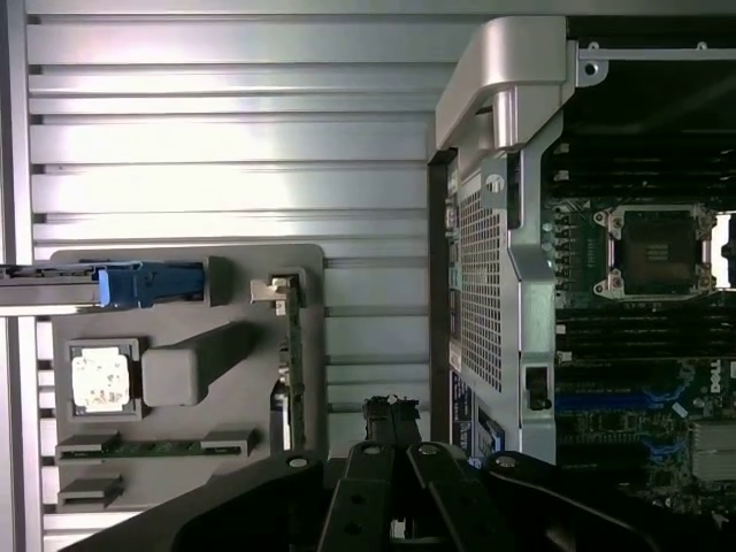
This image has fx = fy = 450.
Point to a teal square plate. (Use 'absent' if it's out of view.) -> absent
